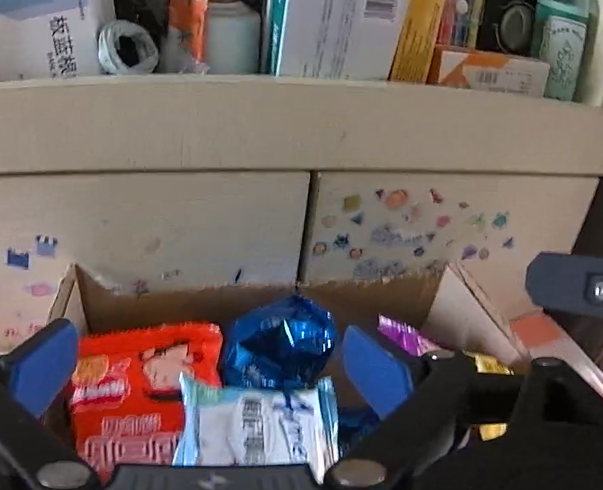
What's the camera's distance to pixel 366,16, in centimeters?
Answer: It's roughly 26.7 cm from the lens.
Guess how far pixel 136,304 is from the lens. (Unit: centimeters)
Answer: Roughly 33.7 cm from the viewpoint.
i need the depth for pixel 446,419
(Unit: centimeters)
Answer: Estimated at 7.9 cm.
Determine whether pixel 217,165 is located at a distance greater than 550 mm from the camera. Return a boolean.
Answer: False
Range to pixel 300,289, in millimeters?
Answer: Pixel 300,289 sits about 362 mm away.
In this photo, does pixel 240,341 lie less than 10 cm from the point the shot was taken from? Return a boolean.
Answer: False
